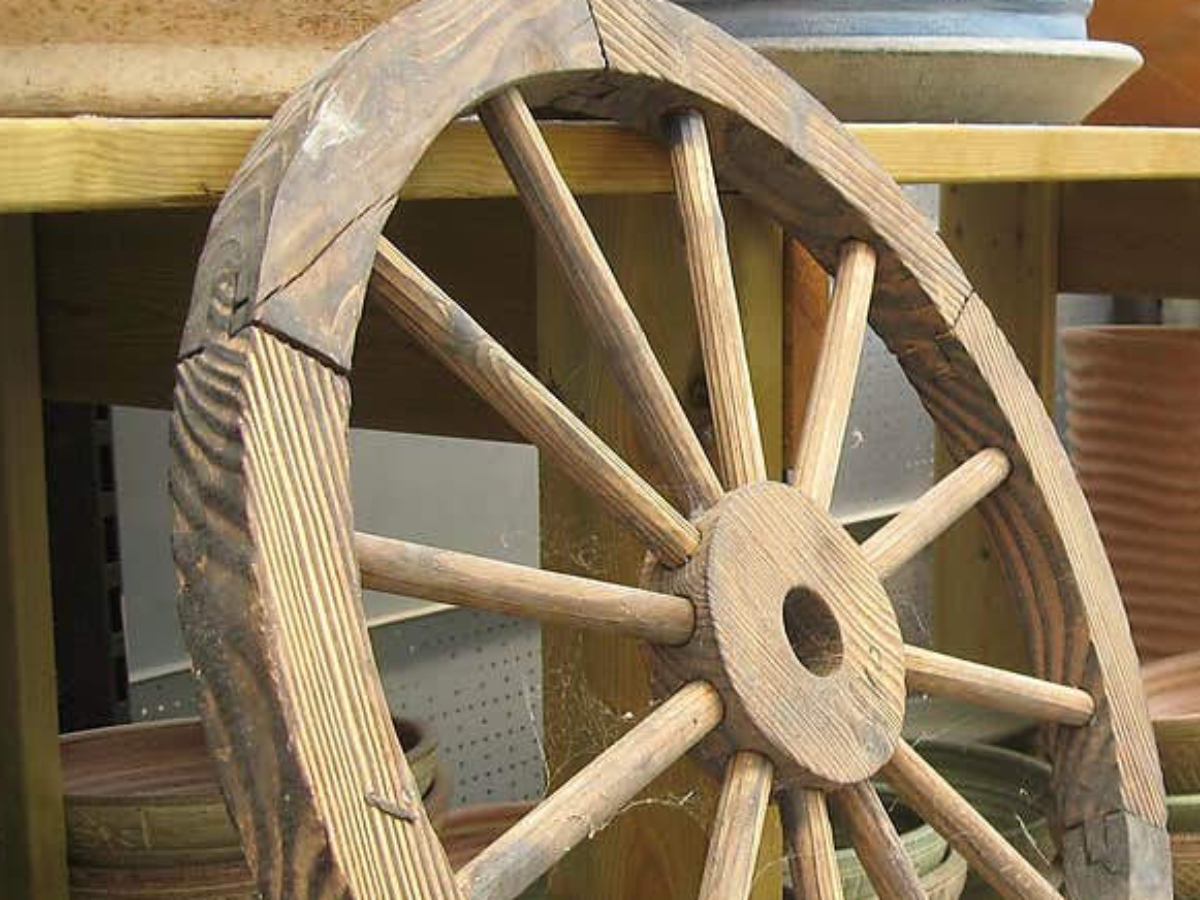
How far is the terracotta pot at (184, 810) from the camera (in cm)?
181.6
